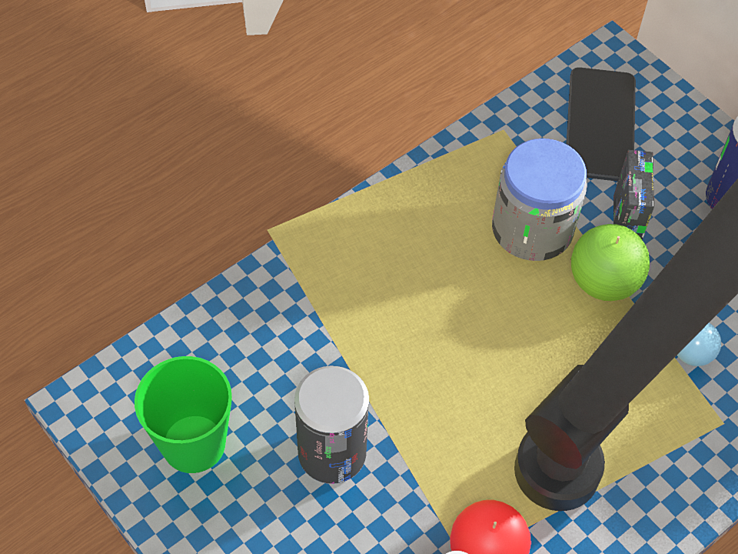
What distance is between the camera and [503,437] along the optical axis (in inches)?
48.41

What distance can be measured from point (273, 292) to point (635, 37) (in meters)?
1.435

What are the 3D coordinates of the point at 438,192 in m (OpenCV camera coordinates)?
(0.077, -0.093, 1.385)

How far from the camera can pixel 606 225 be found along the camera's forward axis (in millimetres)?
1290

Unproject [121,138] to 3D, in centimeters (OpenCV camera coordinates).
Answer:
(-46.2, -25.9, 234.4)

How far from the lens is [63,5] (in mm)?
2518

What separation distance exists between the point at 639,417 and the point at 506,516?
20.5 cm

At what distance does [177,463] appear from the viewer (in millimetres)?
1178

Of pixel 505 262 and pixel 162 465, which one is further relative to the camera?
pixel 505 262

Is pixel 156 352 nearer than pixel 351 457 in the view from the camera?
No

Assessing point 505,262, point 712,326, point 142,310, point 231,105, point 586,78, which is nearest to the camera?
point 712,326

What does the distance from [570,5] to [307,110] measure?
0.594m

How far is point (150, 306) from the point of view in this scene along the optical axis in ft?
7.060

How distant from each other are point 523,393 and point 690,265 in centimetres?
46.3

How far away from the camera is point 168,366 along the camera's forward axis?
1162mm

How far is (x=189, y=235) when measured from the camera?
2.231 m

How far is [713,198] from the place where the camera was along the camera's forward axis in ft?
4.478
